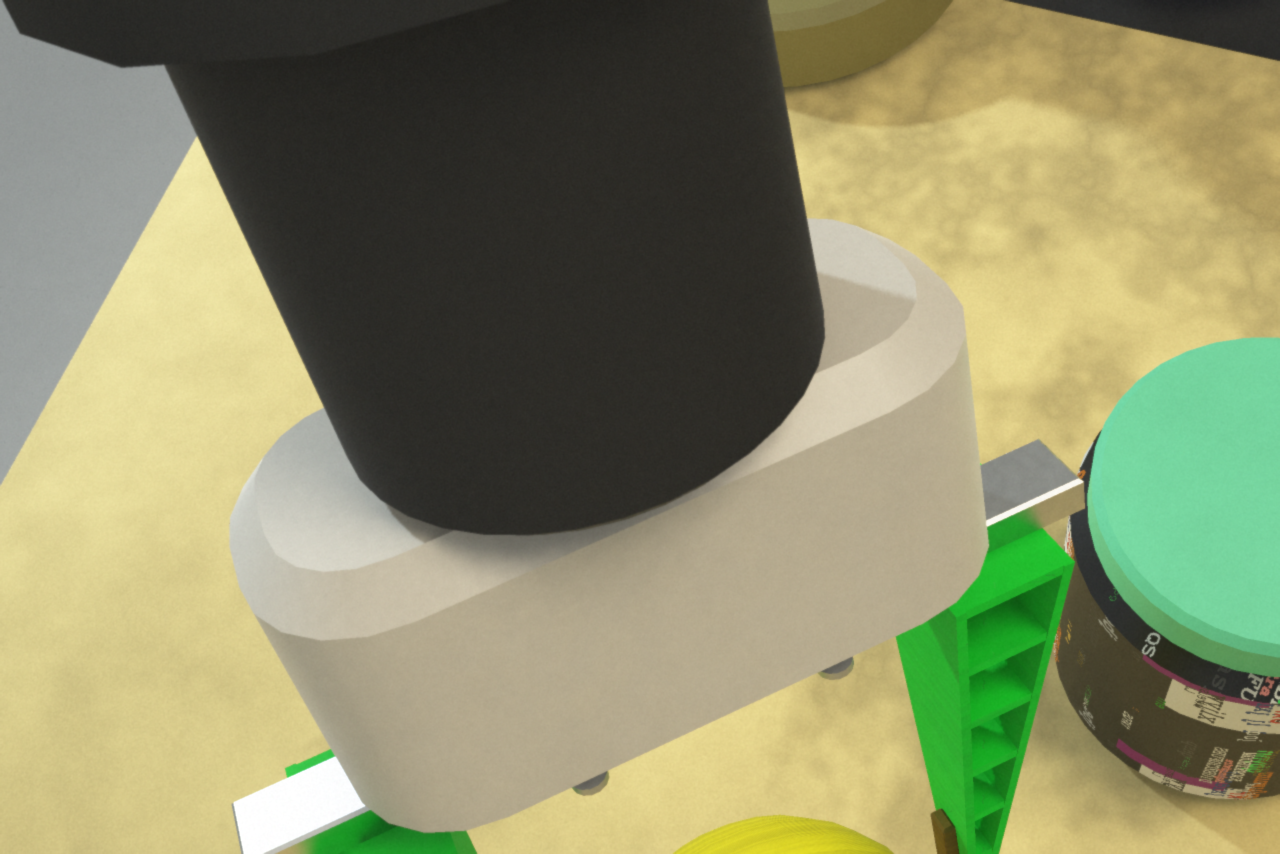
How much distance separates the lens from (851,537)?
6.71 inches

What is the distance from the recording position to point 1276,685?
0.311 metres

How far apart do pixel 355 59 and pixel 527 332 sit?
0.029 meters

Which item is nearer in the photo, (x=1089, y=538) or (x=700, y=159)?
(x=700, y=159)

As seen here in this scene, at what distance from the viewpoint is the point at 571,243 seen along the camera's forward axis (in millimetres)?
127

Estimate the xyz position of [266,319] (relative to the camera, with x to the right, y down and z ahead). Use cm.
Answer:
(-12.9, -3.7, 51.4)

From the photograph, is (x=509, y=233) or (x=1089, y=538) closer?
(x=509, y=233)

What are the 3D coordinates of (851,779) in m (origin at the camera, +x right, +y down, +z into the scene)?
(0.057, 0.094, 0.400)

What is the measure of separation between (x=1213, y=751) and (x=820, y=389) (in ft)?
0.757

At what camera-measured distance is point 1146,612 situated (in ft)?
1.033

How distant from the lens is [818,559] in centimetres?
17.0

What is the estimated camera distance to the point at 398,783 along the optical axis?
17.0 cm

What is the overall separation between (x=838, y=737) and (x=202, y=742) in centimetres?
18.6

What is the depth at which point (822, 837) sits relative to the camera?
0.254 metres

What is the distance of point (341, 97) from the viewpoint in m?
0.118

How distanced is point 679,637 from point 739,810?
24.6 cm

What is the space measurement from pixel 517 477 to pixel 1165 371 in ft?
0.754

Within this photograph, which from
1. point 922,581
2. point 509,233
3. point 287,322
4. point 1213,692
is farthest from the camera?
point 1213,692

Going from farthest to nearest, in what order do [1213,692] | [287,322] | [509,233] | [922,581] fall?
[1213,692], [922,581], [287,322], [509,233]

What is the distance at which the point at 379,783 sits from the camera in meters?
0.172

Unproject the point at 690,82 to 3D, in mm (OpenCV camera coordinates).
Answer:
(4, -29, 126)

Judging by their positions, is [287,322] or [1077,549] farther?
[1077,549]

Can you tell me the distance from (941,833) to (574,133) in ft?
0.532
